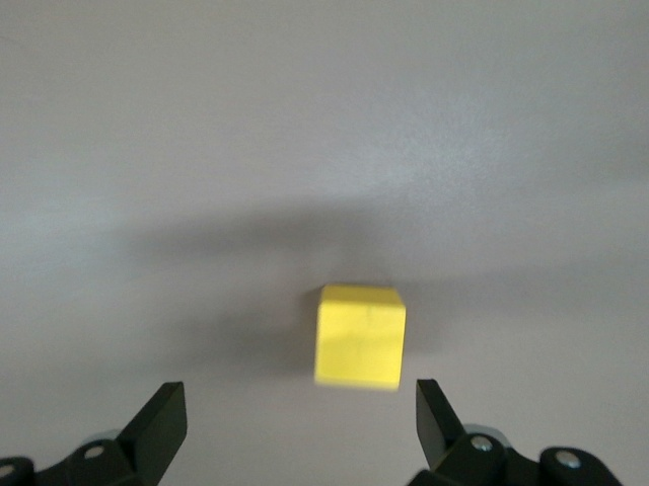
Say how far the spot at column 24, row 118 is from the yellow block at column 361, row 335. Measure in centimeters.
26.3

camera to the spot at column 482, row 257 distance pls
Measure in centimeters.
25.9

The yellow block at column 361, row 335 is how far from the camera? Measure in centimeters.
22.2

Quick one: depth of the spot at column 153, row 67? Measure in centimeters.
25.3

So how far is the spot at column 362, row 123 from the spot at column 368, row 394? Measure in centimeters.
18.4

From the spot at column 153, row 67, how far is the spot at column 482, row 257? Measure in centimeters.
24.9

